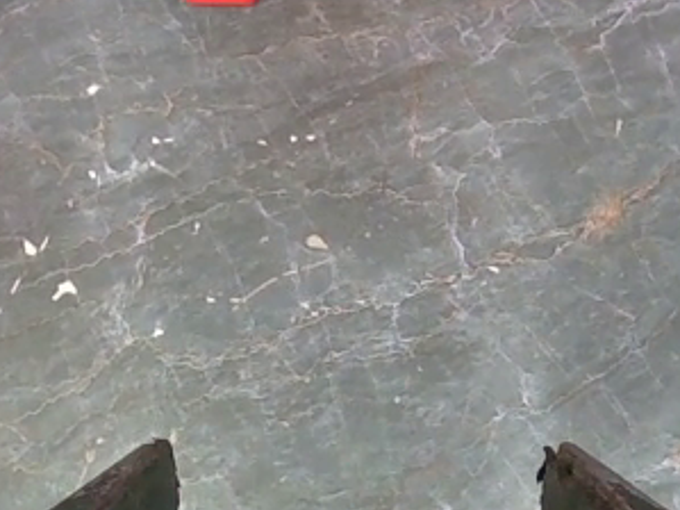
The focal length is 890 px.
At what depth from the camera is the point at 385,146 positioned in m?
0.386

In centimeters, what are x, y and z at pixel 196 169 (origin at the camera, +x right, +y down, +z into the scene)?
(-6.2, -3.6, 39.5)

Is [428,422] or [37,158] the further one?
[37,158]

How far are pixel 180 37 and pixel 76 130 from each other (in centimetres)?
6.2

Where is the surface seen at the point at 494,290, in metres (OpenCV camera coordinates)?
(0.064, 0.015, 0.367)

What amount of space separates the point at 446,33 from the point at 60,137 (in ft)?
0.575

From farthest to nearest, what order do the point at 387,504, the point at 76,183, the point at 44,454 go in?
the point at 76,183
the point at 44,454
the point at 387,504

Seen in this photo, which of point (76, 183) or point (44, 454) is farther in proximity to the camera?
point (76, 183)

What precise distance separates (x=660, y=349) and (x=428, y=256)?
102mm

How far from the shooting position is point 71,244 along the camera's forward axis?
395 mm

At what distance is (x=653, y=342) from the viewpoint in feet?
1.162

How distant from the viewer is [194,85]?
403mm

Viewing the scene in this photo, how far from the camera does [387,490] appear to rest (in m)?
0.354

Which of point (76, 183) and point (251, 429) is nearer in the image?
point (251, 429)

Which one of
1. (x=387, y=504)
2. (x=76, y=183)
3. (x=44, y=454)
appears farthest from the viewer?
(x=76, y=183)

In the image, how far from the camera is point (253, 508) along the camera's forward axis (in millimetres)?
360

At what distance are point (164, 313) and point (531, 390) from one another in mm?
158

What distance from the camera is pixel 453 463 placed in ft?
1.160

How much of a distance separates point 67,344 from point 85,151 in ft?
0.282

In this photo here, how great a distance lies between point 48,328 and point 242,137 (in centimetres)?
11.8

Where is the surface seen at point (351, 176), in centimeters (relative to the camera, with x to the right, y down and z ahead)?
(0.5, -3.2, 38.5)

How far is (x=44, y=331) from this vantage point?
388 millimetres

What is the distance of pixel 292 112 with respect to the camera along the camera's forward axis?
395 millimetres
